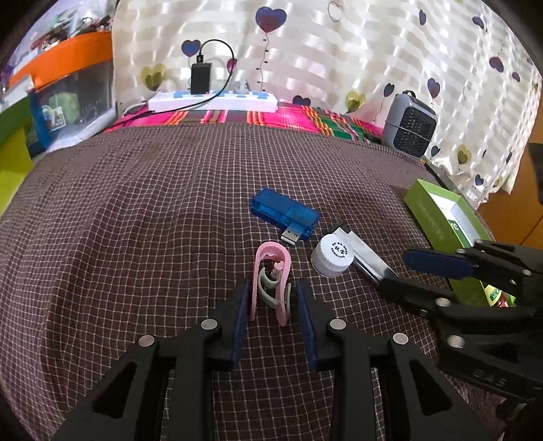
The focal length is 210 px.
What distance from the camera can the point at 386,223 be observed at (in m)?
0.196

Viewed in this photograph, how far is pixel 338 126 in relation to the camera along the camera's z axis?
388 mm

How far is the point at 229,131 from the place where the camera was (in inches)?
10.48

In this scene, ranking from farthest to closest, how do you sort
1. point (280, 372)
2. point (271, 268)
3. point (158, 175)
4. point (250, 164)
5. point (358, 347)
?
1. point (250, 164)
2. point (158, 175)
3. point (271, 268)
4. point (280, 372)
5. point (358, 347)

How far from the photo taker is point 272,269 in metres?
0.128

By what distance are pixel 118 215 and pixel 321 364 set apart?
0.175 m

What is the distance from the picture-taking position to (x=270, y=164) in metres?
0.225

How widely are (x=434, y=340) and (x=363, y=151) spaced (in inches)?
11.81

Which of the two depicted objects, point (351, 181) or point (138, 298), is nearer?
point (138, 298)

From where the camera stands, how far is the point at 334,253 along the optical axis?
0.133 metres

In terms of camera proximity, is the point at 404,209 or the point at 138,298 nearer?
the point at 138,298

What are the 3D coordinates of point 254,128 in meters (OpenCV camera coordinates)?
(-0.025, -0.153, 0.284)

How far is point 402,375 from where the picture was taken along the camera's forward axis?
4.5cm

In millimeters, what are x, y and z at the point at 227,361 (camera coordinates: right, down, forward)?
(-16, 47, 64)

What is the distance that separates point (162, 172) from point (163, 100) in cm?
23.6

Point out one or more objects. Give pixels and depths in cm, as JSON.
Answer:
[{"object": "pink clip", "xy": [270, 281], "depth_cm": 11.8}, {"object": "brown checked cloth", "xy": [136, 210], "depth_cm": 14.8}]

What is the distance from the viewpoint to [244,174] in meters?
0.204

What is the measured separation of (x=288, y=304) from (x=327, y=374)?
50mm
